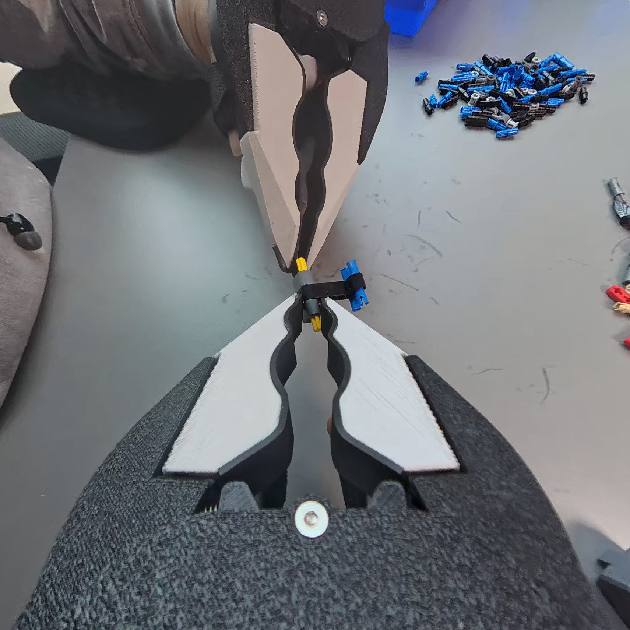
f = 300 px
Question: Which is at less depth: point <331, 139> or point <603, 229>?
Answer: point <331, 139>

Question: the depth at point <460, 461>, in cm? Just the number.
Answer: 6.4

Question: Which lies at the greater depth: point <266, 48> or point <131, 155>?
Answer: point <131, 155>

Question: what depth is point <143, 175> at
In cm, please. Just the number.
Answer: 24.3

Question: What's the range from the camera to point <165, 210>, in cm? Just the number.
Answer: 22.7

